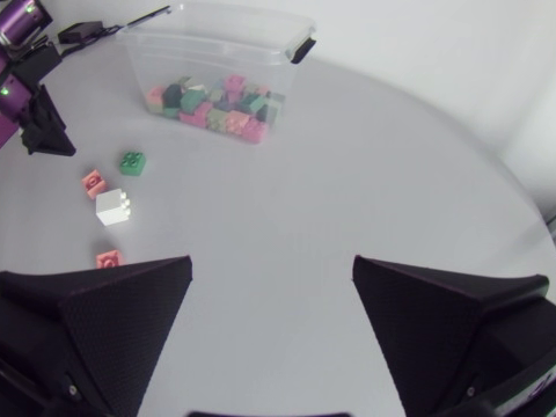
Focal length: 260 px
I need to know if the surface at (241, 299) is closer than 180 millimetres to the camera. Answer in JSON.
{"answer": false}
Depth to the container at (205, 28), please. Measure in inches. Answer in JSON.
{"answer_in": 15.8}
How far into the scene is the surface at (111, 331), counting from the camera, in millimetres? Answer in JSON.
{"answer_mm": 57}
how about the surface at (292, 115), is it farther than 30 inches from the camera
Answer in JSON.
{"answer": false}
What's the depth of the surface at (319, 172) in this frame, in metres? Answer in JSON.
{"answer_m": 0.400}
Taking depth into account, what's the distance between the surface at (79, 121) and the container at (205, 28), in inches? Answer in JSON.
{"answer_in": 12.8}
